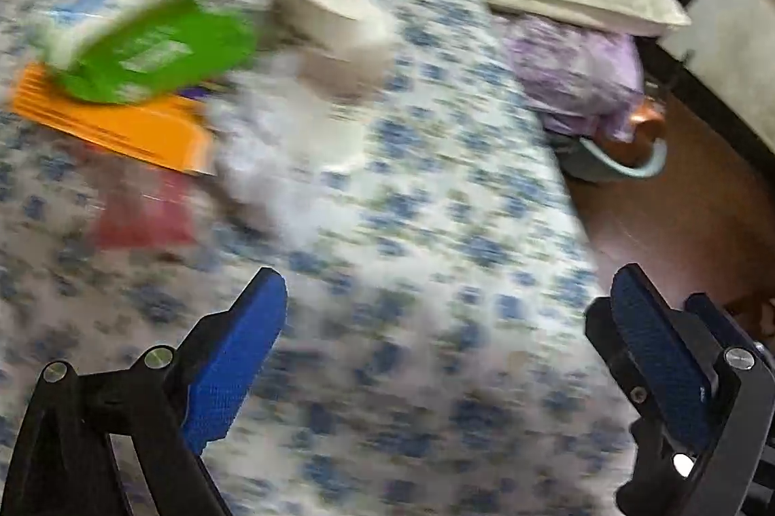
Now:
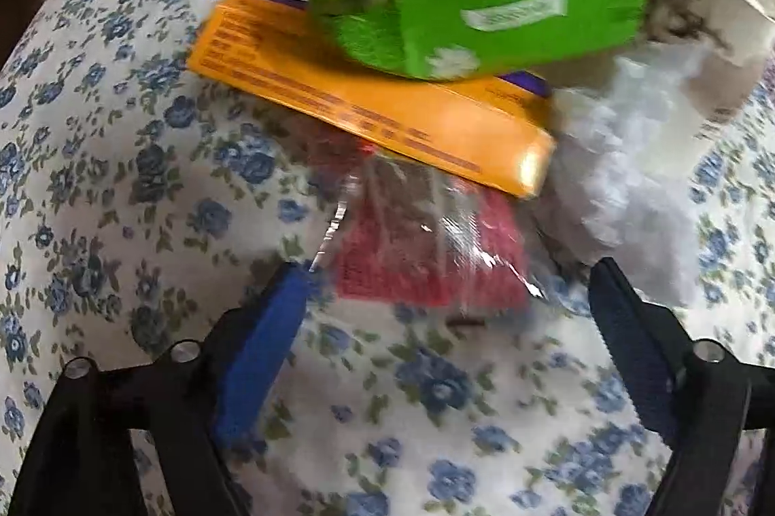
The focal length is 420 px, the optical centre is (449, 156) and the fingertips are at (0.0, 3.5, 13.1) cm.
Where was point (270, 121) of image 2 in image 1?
[62, 140]
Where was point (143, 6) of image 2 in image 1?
out of view
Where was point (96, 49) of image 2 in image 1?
out of view
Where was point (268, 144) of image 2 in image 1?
[67, 155]
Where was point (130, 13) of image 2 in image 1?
out of view
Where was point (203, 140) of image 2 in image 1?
[28, 156]
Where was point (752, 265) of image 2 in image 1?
[444, 224]
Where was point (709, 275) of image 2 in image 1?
[383, 232]
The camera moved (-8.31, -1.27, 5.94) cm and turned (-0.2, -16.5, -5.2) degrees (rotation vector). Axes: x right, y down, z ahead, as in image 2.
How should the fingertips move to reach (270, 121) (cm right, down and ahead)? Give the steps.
In image 1: (62, 140)
Lens distortion: too large to triangulate
Estimated depth: about 14.7 cm
Right of the camera: about -6.7 cm
Down from the camera: about -1.3 cm
From the fingertips = (right, down, depth) - fingertips = (-6.7, -1.3, 14.7) - (0.0, 3.5, 13.1) = (-6.7, -4.8, 1.6) cm
Would the fingertips close on that exact spot? no
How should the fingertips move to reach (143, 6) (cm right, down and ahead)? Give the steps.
In image 1: out of view, so can't triangulate
Estimated depth: about 16.7 cm
Right of the camera: about -16.1 cm
Down from the camera: about -7.9 cm
From the fingertips = (right, down, depth) - fingertips = (-16.1, -7.9, 16.7) - (0.0, 3.5, 13.1) = (-16.1, -11.4, 3.6) cm
Would the fingertips close on that exact spot? no
